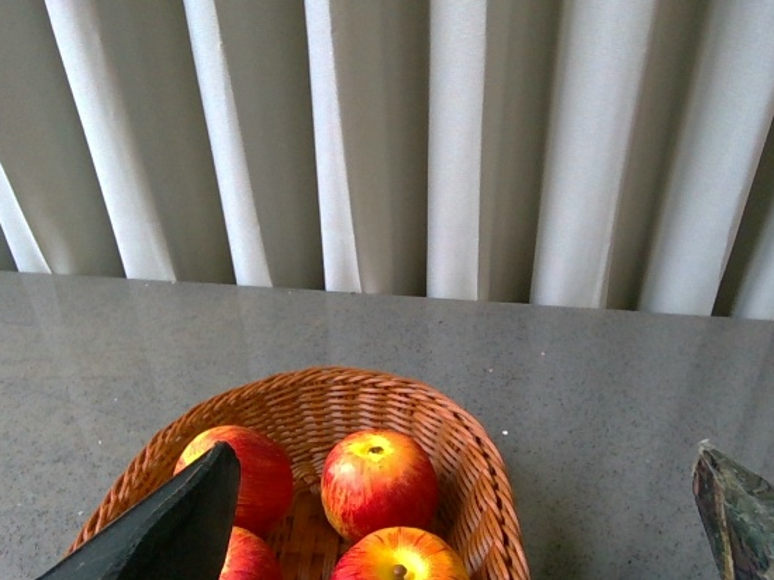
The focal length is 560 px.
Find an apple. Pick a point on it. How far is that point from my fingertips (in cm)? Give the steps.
Where the fingertips would meet: at (459, 463), depth ≈ 10.2 cm
Apple: at (377, 480), depth ≈ 32.3 cm
Ahead = object depth − fingertip depth = 32.3 − 10.2 = 22.1 cm
Right of the fingertips ≈ -2.7 cm
Down from the fingertips ≈ 5.7 cm
Total distance = √(ahead² + right² + down²) = √(22.1² + (-2.7)² + 5.7²) = 23.0 cm
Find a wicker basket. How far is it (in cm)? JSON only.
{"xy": [308, 407], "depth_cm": 42.7}
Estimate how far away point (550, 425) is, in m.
0.487
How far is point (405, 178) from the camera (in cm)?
63.5
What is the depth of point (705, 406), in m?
0.508
